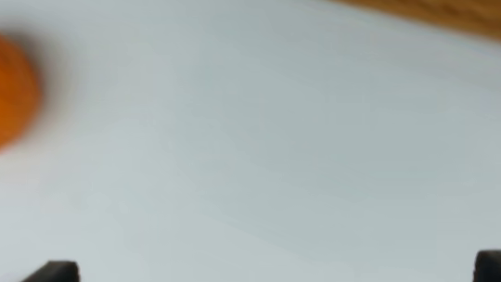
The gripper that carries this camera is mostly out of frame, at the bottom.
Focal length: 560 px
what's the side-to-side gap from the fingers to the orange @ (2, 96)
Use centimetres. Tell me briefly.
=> About 12.5 centimetres left, I think.
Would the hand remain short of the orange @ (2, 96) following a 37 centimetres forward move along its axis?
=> no
